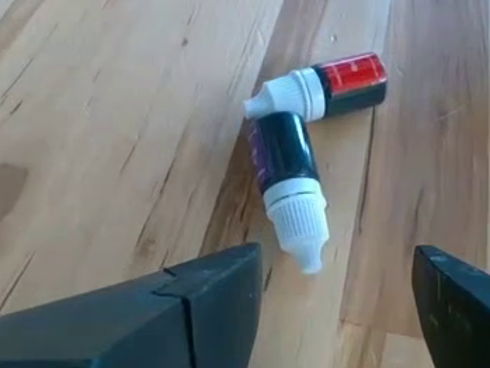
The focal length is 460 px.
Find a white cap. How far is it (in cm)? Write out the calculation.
Position in the image: (294, 197)
Edges: (286, 179), (318, 269)
Span in the image = sqrt((318 - 286)^2 + (269 - 179)^2) = 96 px
True span ≈ 2.7 cm
Depth = focal length * true span / span in the image = 460 * 2.7 / 96 = 12.9 cm
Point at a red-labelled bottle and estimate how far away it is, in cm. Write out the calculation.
Position in the image: (334, 87)
Edges: (245, 109), (385, 76)
Span in the image = sqrt((385 - 245)^2 + (109 - 76)^2) = 144 px
True span ≈ 4.9 cm
Depth = focal length * true span / span in the image = 460 * 4.9 / 144 = 15.7 cm
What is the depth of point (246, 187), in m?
0.15
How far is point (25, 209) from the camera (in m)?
0.13
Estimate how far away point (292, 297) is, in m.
0.13
